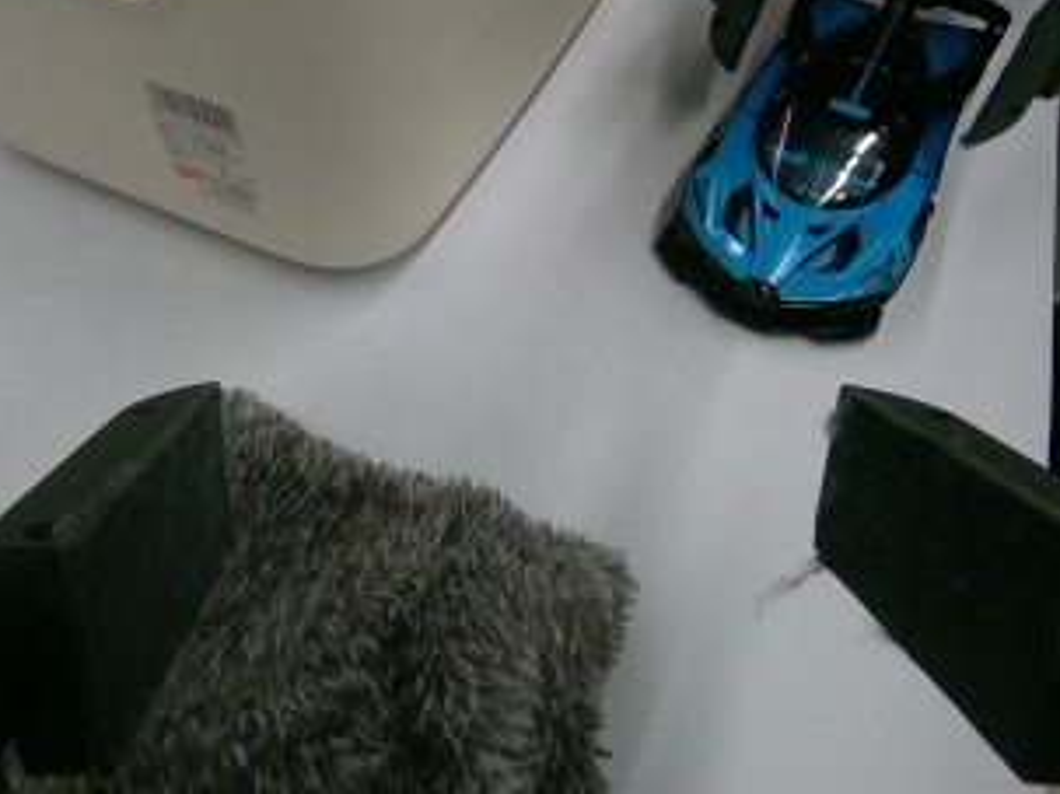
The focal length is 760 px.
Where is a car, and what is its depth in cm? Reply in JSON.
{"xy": [788, 239], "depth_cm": 21.4}
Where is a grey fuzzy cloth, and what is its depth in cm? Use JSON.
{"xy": [400, 655], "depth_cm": 13.9}
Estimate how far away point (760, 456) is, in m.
0.199
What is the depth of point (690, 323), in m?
0.223
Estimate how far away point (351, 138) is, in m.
0.180
